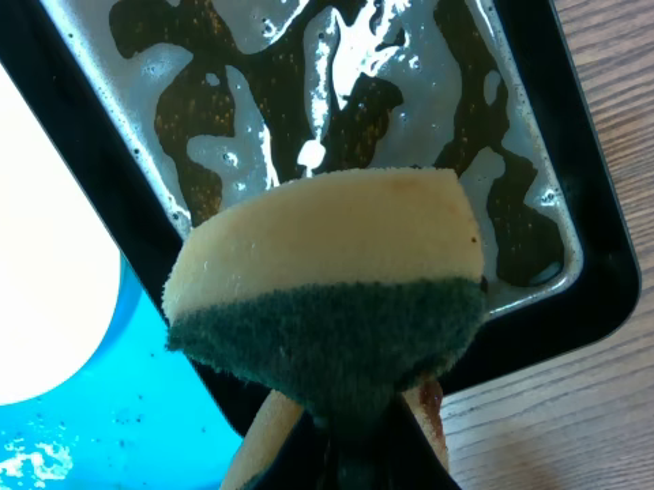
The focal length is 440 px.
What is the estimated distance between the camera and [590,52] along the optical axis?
0.18 m

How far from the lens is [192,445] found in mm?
261

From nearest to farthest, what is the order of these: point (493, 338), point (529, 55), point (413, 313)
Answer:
point (413, 313) < point (529, 55) < point (493, 338)

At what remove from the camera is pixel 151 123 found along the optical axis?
208 millimetres

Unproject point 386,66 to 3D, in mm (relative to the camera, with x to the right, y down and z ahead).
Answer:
(26, -77, 189)

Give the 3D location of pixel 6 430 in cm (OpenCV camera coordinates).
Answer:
(-18.9, 11.0, 27.2)

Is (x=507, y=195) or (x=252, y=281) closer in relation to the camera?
(x=252, y=281)

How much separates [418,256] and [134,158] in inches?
7.11

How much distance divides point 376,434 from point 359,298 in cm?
2.3

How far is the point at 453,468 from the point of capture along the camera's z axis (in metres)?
0.25

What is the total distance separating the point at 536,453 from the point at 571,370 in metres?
0.06

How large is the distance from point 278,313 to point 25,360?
242mm

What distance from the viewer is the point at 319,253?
0.07m

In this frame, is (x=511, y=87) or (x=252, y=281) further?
(x=511, y=87)

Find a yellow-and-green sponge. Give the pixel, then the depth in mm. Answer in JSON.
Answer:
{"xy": [330, 300], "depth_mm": 70}

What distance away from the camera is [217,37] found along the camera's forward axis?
19.4cm

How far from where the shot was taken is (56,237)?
227mm

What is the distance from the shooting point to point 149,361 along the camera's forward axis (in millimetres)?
247
